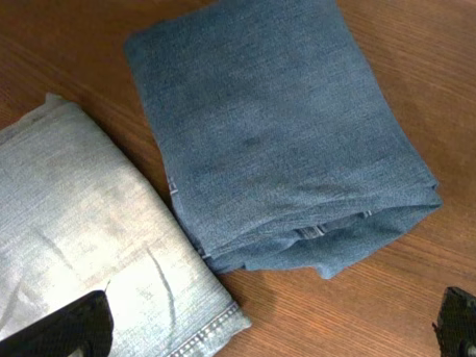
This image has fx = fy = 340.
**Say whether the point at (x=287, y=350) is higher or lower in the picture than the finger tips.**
Lower

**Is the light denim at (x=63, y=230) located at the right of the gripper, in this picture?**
No

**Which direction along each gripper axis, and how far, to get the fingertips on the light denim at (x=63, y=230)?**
Left 166 millimeters, down 72 millimeters, forward 148 millimeters

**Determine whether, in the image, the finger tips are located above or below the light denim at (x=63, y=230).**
Below

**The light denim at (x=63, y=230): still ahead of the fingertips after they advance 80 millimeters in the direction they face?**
Yes

